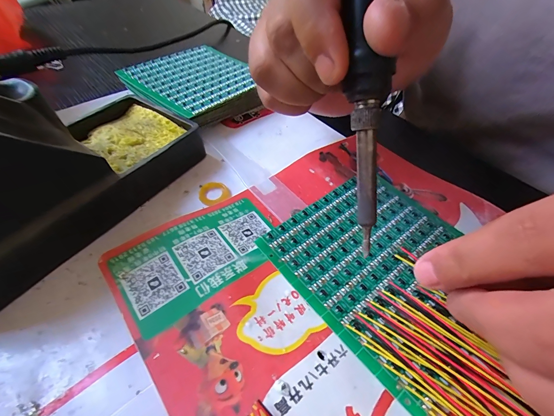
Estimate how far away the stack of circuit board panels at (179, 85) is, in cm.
25.3
